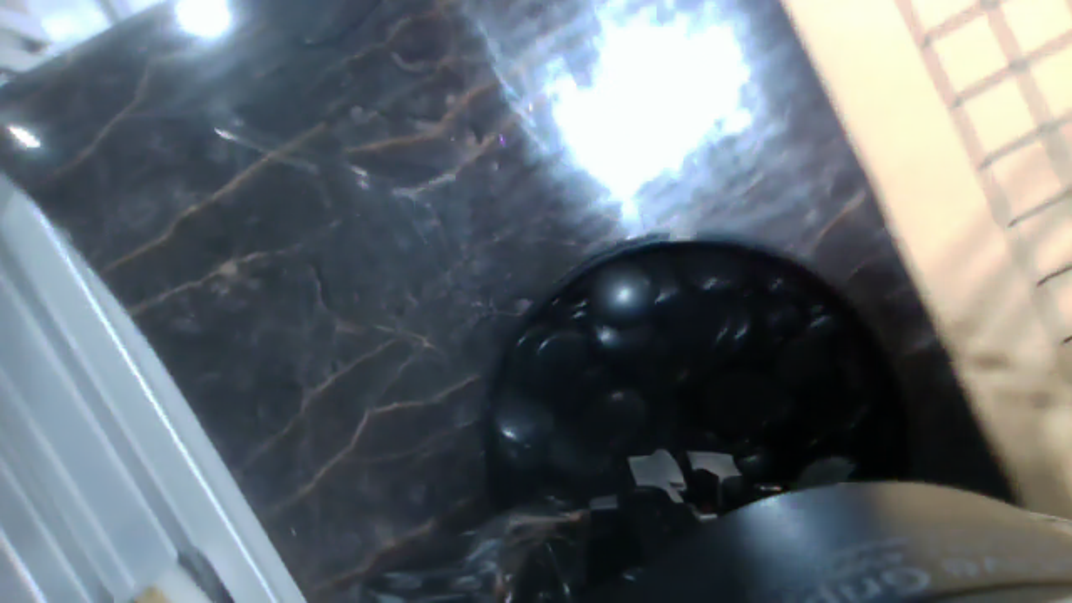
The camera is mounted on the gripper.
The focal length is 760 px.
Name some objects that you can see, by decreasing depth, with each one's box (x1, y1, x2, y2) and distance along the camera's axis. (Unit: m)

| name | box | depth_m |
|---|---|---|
| wooden board with grid | [782, 0, 1072, 516] | 0.258 |
| black round tray | [486, 241, 906, 506] | 0.231 |

